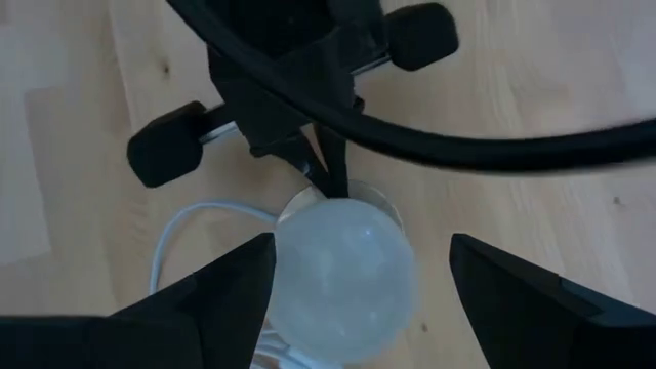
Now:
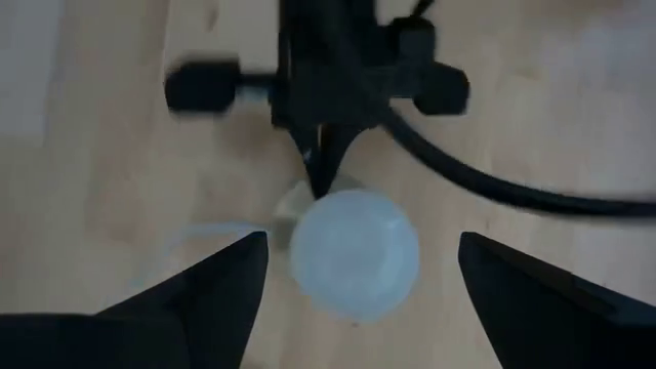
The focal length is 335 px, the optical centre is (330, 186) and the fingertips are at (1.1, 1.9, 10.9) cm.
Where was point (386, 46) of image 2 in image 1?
[318, 14]
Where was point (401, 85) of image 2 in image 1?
[353, 52]
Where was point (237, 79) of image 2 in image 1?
[199, 128]
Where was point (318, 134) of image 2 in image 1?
[310, 140]
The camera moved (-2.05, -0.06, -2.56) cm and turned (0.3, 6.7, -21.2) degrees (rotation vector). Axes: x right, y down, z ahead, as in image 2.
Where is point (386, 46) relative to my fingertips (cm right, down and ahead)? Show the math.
In image 1: (318, 14)
Lens distortion: small
Without the rotation = (318, 14) rotated by (-0.3, -6.7, 21.2) degrees = (342, 16)
Parallax in x = 342 − 386 = -44 px
Pixels from centre = 342 − 330 = 12 px
Depth = (focal length × move right − pixels from centre × move ahead) / parallax = (335 × (-2.05) − 12 × (-2.56)) / (-44) = (-686.75 − (-30.72)) / (-44) = -656.03 / (-44) = 14.9 cm
Right of the camera = (x − centre x) × depth / focal length = (386 − 330) × 14.9 / 335 = 2.5 cm
Down from the camera = (y − centre y) × depth / focal length = (46 − 186) × 14.9 / 335 = -6.2 cm
Offset = (right, down, depth) − fingertips = (2.5, -6.2, 14.9) − (1.1, 1.9, 10.9) = (1.4, -8.1, 4.0) cm
If I closed now, would that point be between the fingertips? no
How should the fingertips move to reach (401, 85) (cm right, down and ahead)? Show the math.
In image 1: (353, 52)
Lens distortion: small
Without the rotation = (353, 52) rotated by (-0.3, -6.7, 21.2) degrees = (361, 65)
Parallax in x = 361 − 401 = -40 px
Pixels from centre = 361 − 330 = 31 px
Depth = (focal length × move right − pixels from centre × move ahead) / parallax = (335 × (-2.05) − 31 × (-2.56)) / (-40) = (-686.75 − (-79.36)) / (-40) = -607.39 / (-40) = 15.2 cm
Right of the camera = (x − centre x) × depth / focal length = (401 − 330) × 15.2 / 335 = 3.2 cm
Down from the camera = (y − centre y) × depth / focal length = (85 − 186) × 15.2 / 335 = -4.6 cm
Offset = (right, down, depth) − fingertips = (3.2, -4.6, 15.2) − (1.1, 1.9, 10.9) = (2.1, -6.5, 4.3) cm
If I closed now, would that point be between the fingertips? no
